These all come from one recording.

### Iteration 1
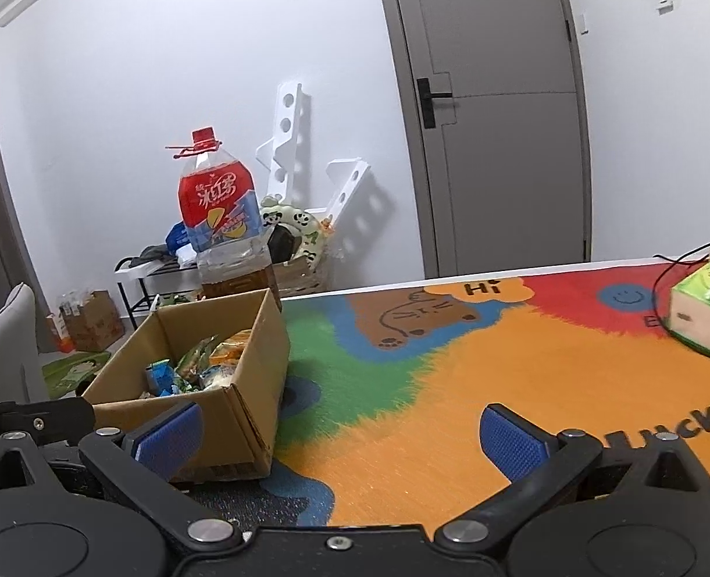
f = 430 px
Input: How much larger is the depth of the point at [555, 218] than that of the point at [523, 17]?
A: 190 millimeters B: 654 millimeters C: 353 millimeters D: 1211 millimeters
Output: C: 353 millimeters
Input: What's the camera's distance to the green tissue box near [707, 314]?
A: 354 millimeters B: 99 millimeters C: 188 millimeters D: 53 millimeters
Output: A: 354 millimeters

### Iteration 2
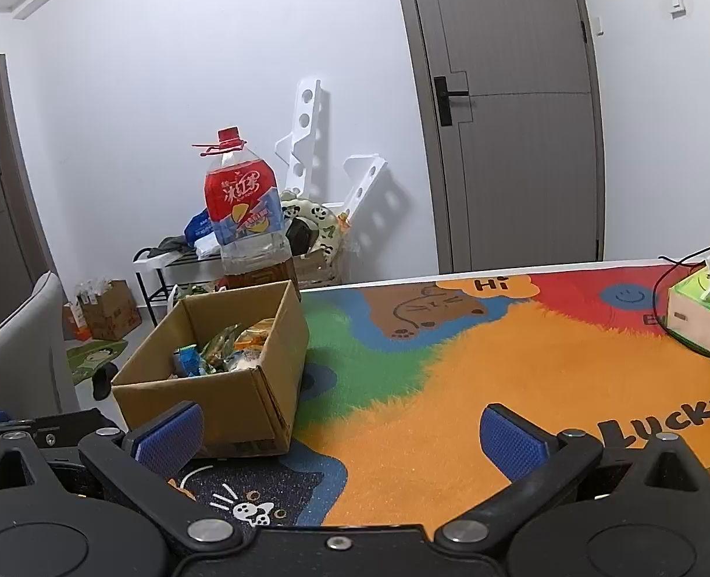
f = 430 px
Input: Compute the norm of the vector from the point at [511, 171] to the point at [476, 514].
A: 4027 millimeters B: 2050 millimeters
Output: B: 2050 millimeters
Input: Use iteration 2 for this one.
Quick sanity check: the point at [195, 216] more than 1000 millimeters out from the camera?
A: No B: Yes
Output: B: Yes
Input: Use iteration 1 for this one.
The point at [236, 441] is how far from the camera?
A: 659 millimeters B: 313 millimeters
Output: B: 313 millimeters
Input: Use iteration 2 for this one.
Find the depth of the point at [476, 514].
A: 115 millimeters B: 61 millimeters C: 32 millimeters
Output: B: 61 millimeters
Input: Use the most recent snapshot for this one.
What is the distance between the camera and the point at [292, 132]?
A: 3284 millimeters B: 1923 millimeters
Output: B: 1923 millimeters
